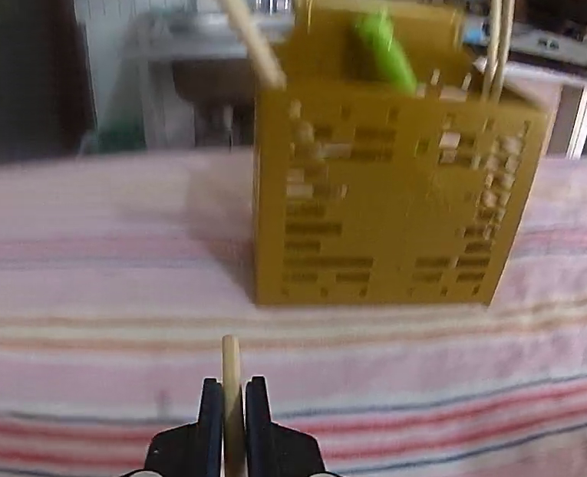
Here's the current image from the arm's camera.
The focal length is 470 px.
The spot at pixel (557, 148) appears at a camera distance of one thousand two hundred forty-seven millimetres.
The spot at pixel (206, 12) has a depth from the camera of one thousand two hundred sixty-five millimetres.
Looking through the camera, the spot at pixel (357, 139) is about two hundred fifteen millimetres away.
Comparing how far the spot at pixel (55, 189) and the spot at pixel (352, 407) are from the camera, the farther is the spot at pixel (55, 189).
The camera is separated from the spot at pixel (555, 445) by one hundred ninety-three millimetres.
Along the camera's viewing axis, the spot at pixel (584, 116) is one thousand one hundred fifty-five millimetres out.
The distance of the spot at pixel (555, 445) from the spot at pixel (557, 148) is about one thousand three hundred one millimetres.
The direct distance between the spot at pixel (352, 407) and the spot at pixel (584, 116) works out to one thousand three hundred twenty-seven millimetres.
